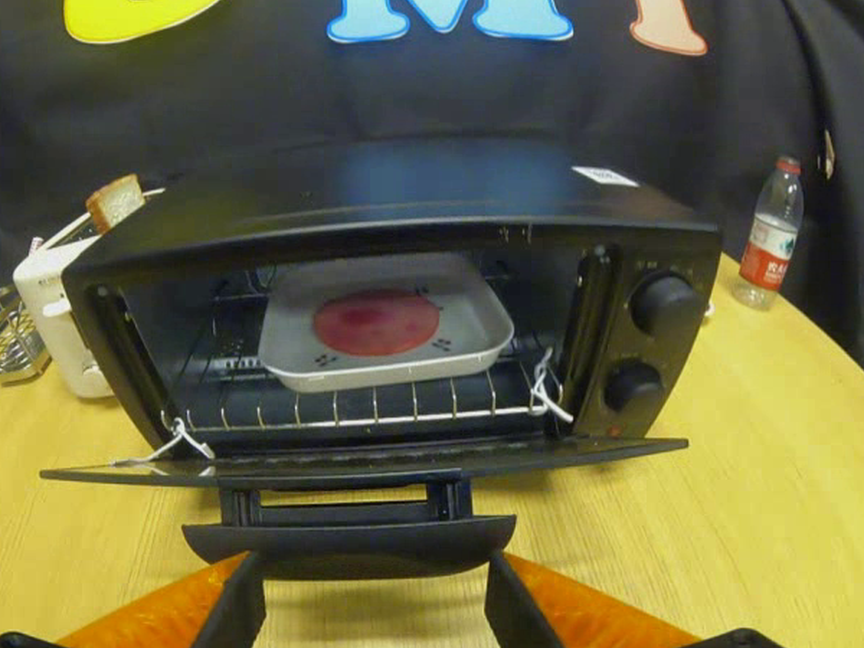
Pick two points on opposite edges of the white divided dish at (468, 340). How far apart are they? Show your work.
Physical span ≈ 16.4 cm
Opposite edges: (261, 334), (501, 306)
Apparent span = √((501 − 261)² + (334 − 306)²) = 242 px
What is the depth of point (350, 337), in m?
0.297
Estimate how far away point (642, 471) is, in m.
0.284
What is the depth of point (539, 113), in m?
0.568
